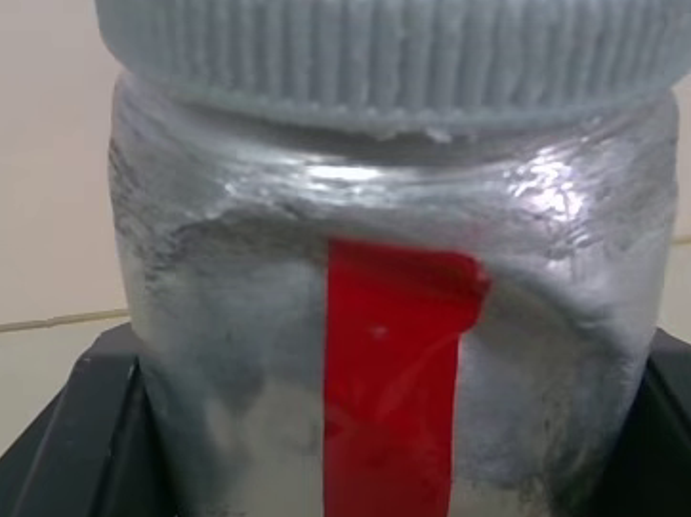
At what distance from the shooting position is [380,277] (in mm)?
58

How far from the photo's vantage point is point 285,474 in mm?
66

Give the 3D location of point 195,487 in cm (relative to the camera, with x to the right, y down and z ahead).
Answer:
(-1.5, 2.3, 7.3)

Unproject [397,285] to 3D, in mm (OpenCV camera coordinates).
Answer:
(4, 2, 59)

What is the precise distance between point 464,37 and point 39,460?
0.158 feet

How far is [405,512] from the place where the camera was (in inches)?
2.60

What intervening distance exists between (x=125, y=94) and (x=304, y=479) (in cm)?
3.6

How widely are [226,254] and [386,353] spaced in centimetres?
1.5

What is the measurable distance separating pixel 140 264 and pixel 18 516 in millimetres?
23

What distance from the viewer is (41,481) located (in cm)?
6.0

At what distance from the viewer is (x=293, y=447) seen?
6.4 centimetres

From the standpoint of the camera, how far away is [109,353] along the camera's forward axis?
0.075m

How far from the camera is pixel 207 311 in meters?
0.062

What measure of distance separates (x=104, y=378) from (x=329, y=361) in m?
0.025

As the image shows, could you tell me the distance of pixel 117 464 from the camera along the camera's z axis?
6.2 centimetres

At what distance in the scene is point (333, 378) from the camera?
6.1 centimetres

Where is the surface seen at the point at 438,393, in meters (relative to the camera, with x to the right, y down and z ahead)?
(0.008, 0.011, 0.062)

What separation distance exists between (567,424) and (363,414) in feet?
0.062
